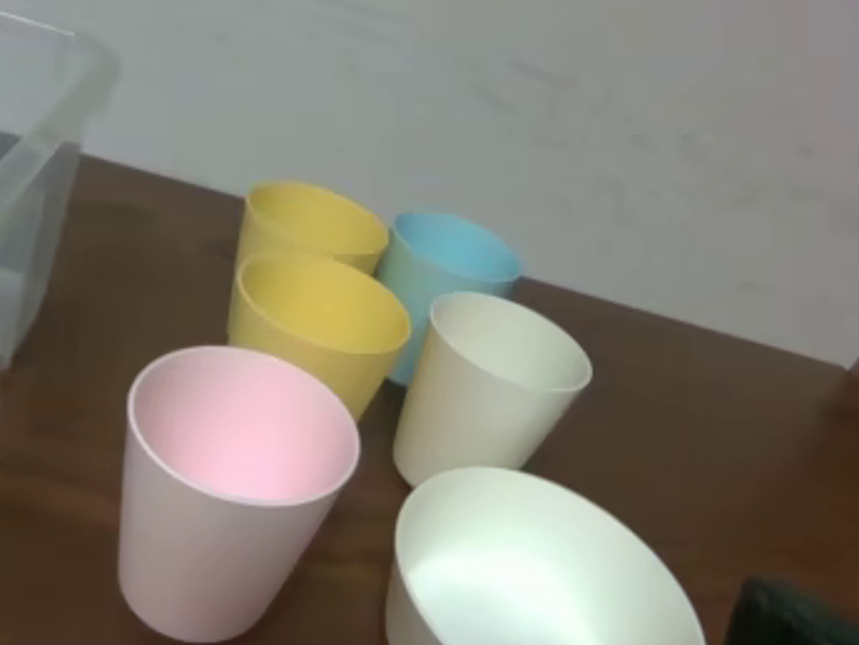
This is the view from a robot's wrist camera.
to reach the pink cup do the jaws go right?
nope
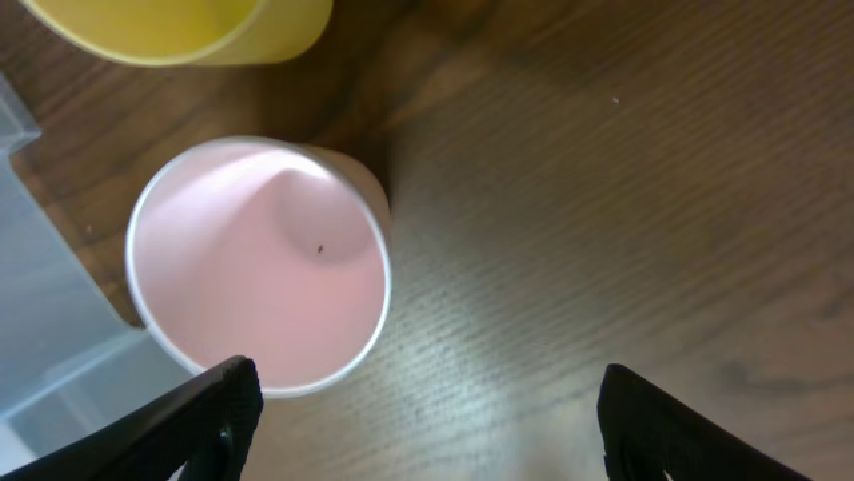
to reach the yellow bowl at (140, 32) do the jaws go right?
nope
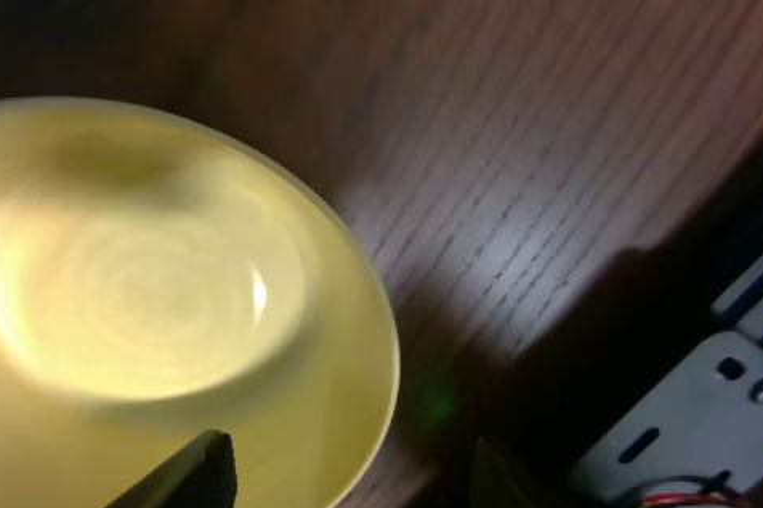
to reach the yellow bowl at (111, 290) do the jaws go right?
nope
